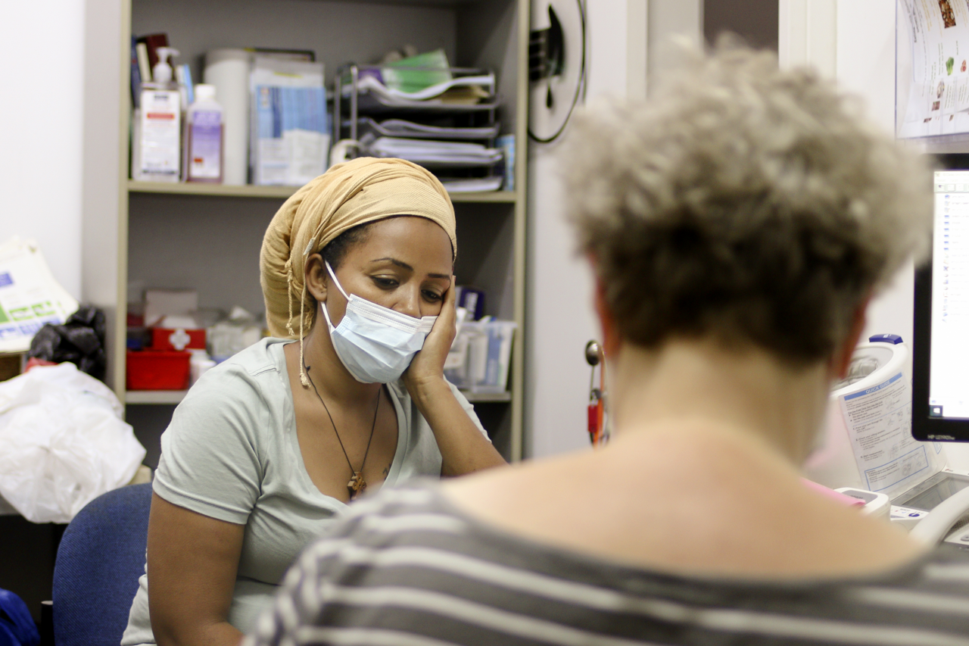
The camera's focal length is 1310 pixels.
In the depth comparison of the point at (730, 513) and the black plastic bag at (75, 341), the closer one is the point at (730, 513).
In the depth comparison of the point at (777, 387) and the black cord at (338, 432), the closer one is the point at (777, 387).
In the depth comparison of the blue surgical mask and the red first aid box at (158, 369), the closer one is the blue surgical mask.
In the depth comparison of the point at (131, 133) and the point at (706, 339), the closer one is the point at (706, 339).
The range from the camera to the white bottle with label at (159, 126) is 209 cm.
Measured in 3D, the distance from the black plastic bag at (75, 341) to the red first aid box at (158, 369) is 14 cm.
